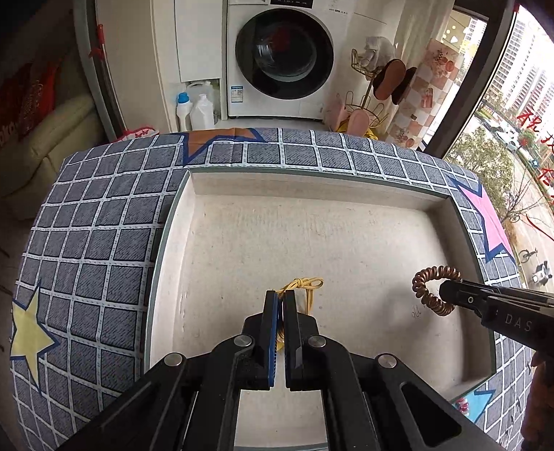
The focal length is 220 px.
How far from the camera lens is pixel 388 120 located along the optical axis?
1.126 m

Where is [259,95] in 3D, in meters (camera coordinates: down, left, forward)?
(-0.732, 0.100, 1.109)

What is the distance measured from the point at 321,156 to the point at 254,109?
1117 mm

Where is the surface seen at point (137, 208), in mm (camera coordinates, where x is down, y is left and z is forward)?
(-20, 146, 201)

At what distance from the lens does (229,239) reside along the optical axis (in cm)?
18.8

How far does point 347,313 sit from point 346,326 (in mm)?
10

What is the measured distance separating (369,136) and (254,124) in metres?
0.692

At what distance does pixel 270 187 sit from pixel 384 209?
0.125 metres

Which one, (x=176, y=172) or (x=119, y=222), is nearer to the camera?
(x=119, y=222)

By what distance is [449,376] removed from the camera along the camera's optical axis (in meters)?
0.126

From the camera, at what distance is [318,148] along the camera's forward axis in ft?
0.875

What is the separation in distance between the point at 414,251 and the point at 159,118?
1.100 metres

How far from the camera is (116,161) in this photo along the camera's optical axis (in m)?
0.236

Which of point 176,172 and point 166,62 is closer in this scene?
point 176,172

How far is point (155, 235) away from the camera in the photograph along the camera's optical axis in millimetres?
187

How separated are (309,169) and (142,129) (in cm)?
99.0

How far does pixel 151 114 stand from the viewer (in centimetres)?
82.0

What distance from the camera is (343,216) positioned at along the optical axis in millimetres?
212

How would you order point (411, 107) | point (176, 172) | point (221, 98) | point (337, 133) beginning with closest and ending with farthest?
point (176, 172) → point (337, 133) → point (411, 107) → point (221, 98)

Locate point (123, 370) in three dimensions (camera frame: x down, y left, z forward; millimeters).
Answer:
(112, 124, 118)

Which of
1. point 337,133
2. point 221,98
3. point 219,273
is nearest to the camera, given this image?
point 219,273

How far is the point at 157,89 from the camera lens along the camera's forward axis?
2.410 feet
